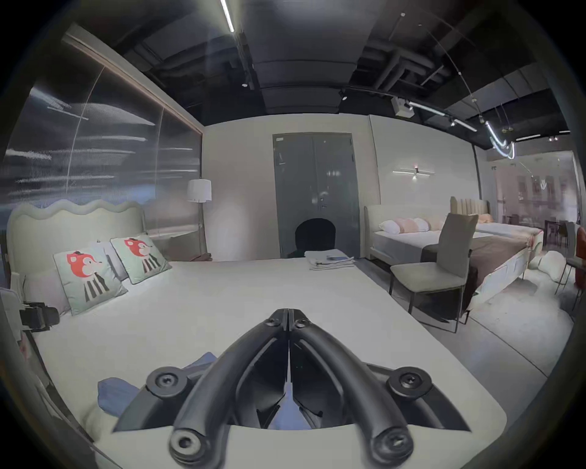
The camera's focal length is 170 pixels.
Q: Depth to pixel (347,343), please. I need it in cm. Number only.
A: 42
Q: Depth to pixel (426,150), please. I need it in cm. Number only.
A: 276
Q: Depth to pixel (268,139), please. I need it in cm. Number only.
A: 279
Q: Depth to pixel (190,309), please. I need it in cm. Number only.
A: 61
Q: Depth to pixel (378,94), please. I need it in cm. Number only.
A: 263
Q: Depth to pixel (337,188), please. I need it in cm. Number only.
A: 291
